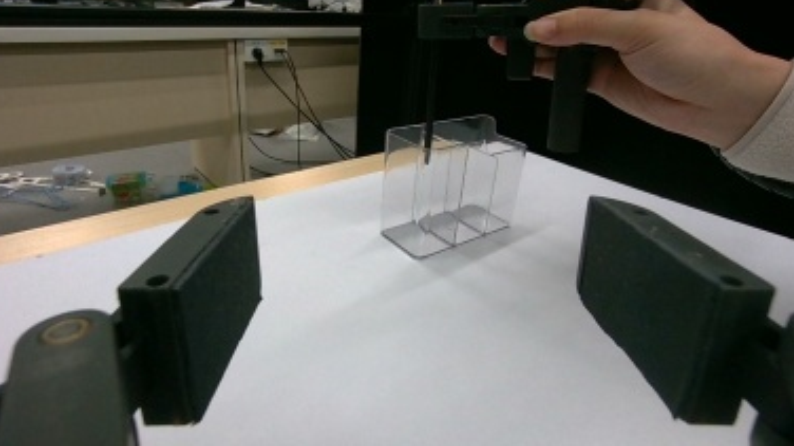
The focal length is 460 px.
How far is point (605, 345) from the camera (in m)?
0.315
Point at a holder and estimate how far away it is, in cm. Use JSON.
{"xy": [450, 184], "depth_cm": 38.6}
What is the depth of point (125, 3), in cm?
164.6
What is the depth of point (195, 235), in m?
0.080
